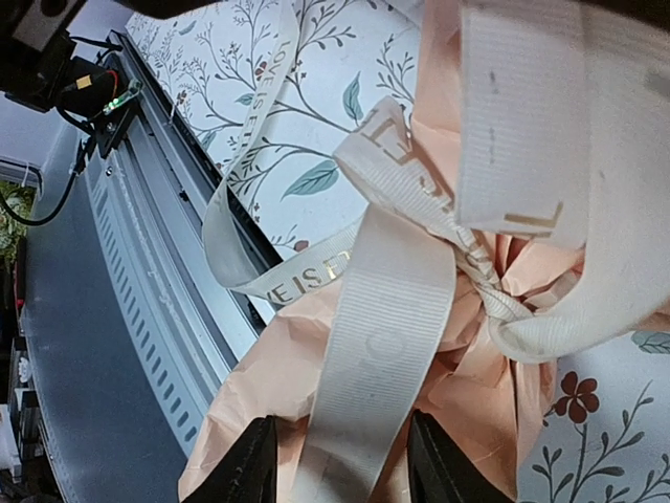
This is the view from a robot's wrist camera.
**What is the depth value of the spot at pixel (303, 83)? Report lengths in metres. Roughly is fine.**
0.19

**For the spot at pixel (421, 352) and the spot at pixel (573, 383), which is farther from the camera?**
spot at pixel (573, 383)

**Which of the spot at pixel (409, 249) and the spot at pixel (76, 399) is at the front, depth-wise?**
spot at pixel (409, 249)

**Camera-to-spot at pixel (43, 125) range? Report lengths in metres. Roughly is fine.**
0.45

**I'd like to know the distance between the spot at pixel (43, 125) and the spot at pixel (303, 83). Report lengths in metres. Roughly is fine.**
0.57

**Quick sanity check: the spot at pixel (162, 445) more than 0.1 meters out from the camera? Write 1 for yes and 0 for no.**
1

